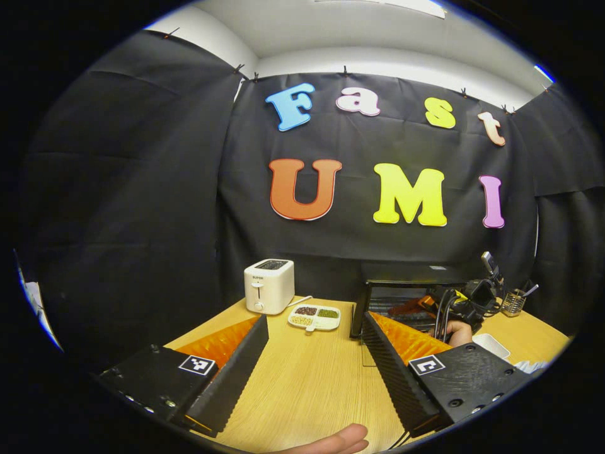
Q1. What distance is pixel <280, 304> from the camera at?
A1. 0.554 m.

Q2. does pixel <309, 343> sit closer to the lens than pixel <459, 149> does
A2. Yes.

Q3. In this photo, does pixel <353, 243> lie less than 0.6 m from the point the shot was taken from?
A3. No.

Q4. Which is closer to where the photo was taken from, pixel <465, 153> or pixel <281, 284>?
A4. Pixel <281, 284>.

